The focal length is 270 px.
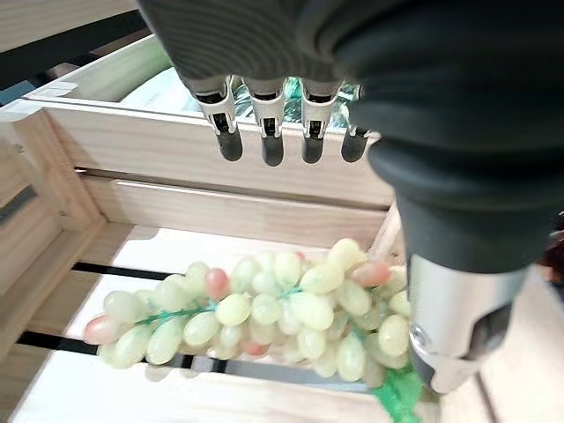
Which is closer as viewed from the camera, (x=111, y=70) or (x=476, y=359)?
(x=476, y=359)

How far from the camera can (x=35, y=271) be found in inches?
10.19

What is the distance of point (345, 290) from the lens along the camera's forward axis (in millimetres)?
209

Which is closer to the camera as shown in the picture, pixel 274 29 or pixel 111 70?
pixel 274 29

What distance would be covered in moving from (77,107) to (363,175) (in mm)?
278

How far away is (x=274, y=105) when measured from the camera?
14.2cm

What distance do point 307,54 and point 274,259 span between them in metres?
0.171

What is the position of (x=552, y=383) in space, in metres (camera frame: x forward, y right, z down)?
(0.116, 0.112, 0.065)

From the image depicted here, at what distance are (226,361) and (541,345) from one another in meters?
0.196

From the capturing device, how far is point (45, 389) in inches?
7.98

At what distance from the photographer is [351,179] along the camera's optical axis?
0.281m

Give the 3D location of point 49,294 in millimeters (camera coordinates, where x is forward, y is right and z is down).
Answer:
(260, -221, 61)

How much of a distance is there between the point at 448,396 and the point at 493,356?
49mm

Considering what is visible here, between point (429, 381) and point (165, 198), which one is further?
point (165, 198)

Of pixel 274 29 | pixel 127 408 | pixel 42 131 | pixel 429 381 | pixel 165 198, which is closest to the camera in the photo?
pixel 274 29

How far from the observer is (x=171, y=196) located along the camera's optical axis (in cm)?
31.7

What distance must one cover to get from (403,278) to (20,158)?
0.338 metres

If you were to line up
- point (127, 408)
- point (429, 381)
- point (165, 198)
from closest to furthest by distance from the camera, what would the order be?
point (429, 381) → point (127, 408) → point (165, 198)

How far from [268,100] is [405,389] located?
21.3 cm

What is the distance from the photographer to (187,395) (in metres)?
0.203

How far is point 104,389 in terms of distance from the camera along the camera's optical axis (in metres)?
0.203

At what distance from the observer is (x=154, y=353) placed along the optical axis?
209mm

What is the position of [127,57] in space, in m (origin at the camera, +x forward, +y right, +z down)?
(0.358, -0.206, -0.221)
